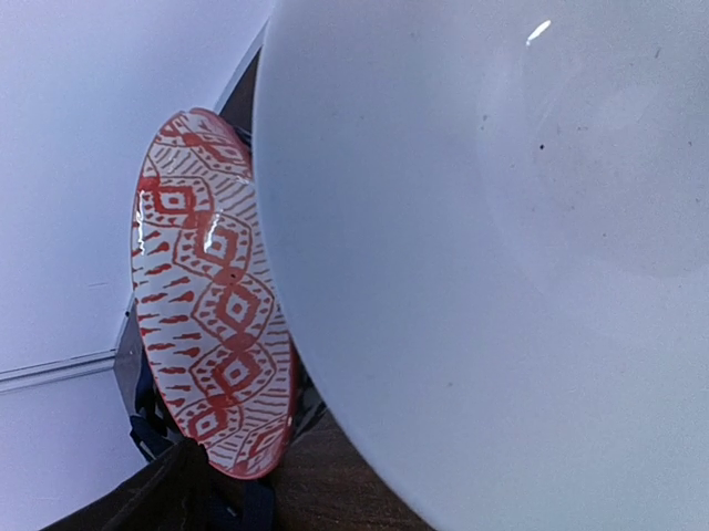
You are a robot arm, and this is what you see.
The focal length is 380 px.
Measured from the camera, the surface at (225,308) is 16.1 centimetres away.
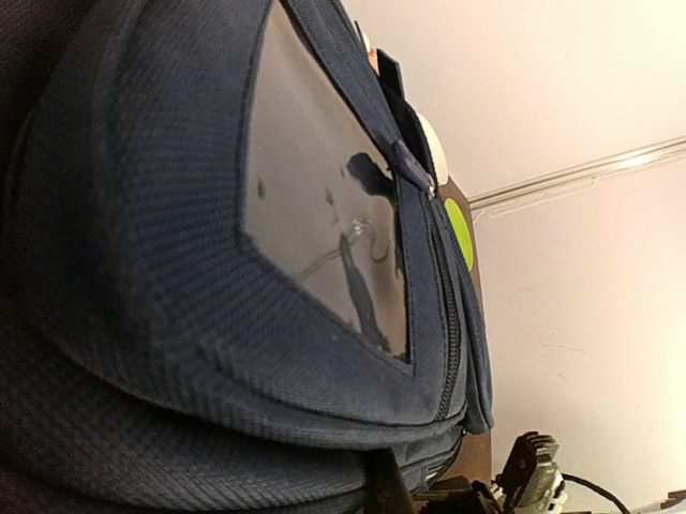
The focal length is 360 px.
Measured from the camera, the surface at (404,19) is 47.8 centimetres away.
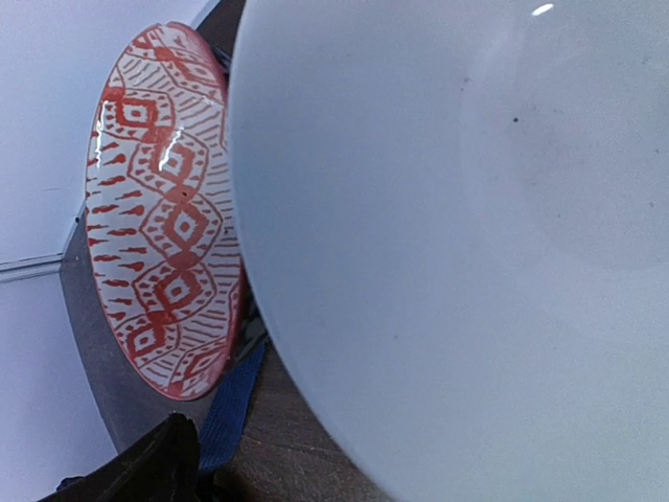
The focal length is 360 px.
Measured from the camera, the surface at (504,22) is 6.3 centimetres away.
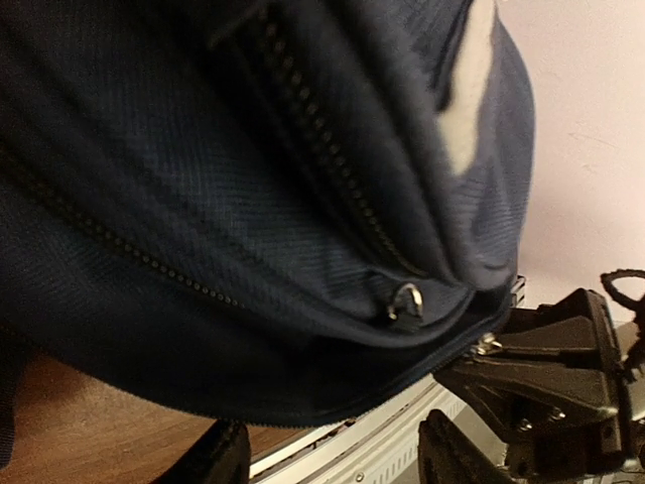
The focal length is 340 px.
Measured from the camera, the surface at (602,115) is 52.0 centimetres away.
